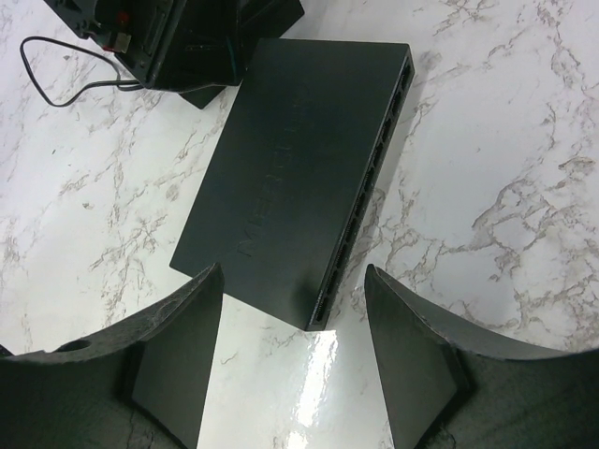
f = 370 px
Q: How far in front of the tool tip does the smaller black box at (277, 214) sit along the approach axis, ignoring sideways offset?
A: 2.1 inches
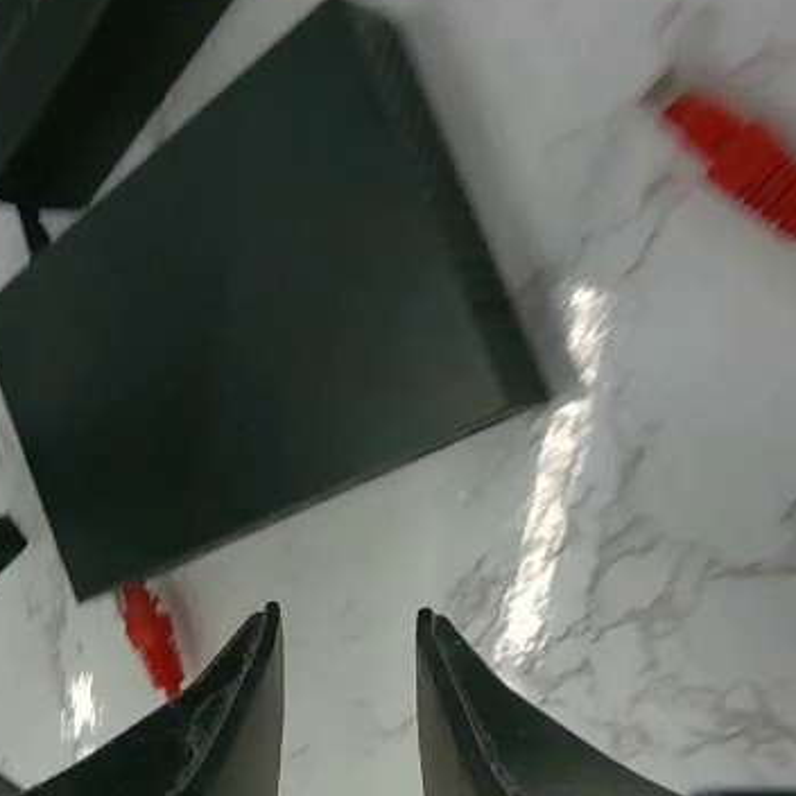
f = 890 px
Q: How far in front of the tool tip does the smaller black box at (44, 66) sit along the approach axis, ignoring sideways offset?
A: 6.1 inches
